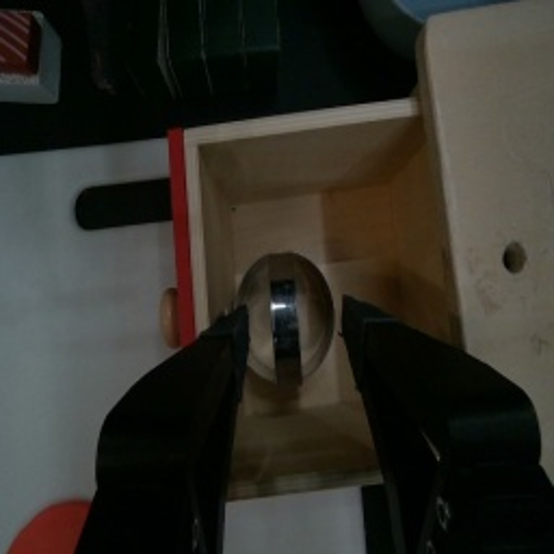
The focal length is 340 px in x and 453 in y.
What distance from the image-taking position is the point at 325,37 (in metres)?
0.22

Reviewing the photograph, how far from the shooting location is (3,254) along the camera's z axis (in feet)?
0.70

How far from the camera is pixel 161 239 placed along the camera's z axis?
215 mm

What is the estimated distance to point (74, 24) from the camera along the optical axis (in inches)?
8.67

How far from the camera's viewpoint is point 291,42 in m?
0.22

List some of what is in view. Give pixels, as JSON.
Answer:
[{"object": "drawer", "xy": [304, 165]}, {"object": "cutter", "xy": [282, 317]}]
